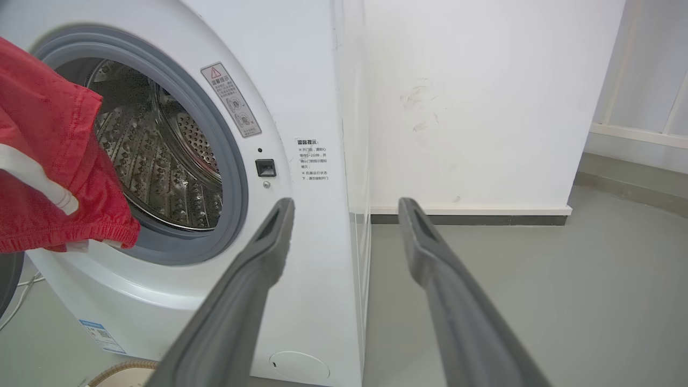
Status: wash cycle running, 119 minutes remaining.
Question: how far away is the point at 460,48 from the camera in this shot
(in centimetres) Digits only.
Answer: 73.9

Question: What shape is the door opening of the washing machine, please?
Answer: The door opening is round.

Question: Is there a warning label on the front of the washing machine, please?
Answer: Yes, there is a label with a warning symbol on the front of the machine.

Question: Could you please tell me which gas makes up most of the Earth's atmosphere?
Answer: Nitrogen

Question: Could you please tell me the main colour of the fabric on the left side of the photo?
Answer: Red

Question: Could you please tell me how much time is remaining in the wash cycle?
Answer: 119 minutes

